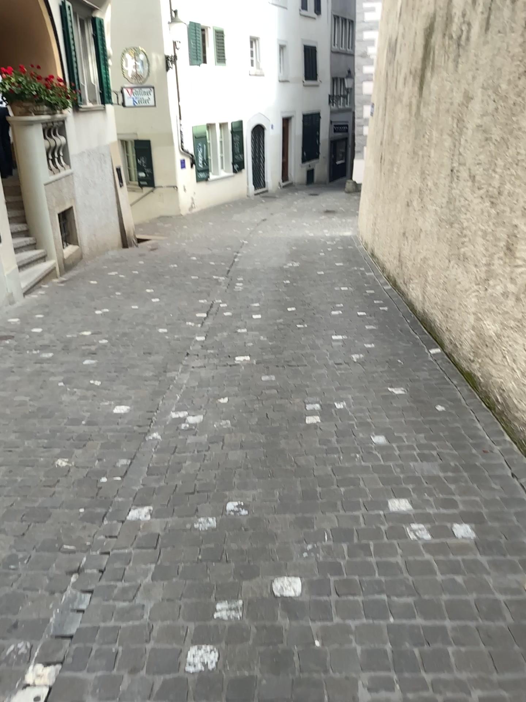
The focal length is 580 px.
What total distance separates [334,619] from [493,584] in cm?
60

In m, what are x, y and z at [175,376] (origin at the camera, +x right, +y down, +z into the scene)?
(-0.66, 0.25, 4.44)

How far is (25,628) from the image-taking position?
1.96m

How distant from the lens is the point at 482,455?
3041 millimetres

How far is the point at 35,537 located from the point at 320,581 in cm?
122

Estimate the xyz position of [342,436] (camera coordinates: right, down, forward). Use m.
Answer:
(0.46, 0.53, 3.34)

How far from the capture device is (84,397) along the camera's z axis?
13.3 ft

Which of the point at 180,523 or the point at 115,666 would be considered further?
the point at 180,523

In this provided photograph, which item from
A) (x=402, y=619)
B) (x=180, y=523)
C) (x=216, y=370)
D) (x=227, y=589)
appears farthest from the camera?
(x=216, y=370)

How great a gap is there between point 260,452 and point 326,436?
1.38 ft

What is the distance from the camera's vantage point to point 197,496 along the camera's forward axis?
2.76 metres

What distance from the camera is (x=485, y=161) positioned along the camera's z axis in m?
3.70

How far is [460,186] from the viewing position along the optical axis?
421cm

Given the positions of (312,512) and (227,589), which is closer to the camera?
(227,589)

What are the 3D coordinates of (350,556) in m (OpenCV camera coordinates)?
(0.34, 0.82, 2.25)

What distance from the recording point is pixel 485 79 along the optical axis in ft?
12.2

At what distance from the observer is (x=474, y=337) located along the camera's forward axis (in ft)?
12.7

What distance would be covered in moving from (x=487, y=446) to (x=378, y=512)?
0.93 m

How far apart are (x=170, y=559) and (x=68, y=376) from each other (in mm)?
2512

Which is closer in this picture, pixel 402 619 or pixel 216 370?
pixel 402 619

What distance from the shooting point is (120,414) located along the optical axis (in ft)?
12.3

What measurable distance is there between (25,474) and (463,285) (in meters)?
3.06

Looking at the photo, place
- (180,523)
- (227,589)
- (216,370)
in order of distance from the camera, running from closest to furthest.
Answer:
1. (227,589)
2. (180,523)
3. (216,370)
